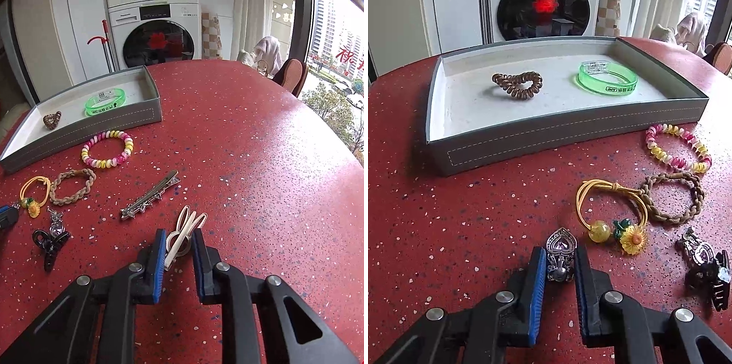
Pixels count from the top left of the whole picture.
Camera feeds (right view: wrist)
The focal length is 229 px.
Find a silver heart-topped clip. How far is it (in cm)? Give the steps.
Location: (560, 255)
Opposite edges: (557, 282), (562, 228)
Size in pixels = √((562 - 557)² + (282 - 228)²) = 54 px
Physical size ≈ 3.2 cm
Depth = focal length × physical size / size in pixels = 229 × 3.2 / 54 = 13.6 cm
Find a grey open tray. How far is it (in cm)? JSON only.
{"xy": [557, 133], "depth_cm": 17.8}
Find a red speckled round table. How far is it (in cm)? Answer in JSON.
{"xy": [409, 222], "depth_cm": 14.2}
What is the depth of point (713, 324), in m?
0.108
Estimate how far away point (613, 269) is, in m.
0.132
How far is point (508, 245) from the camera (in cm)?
13.8
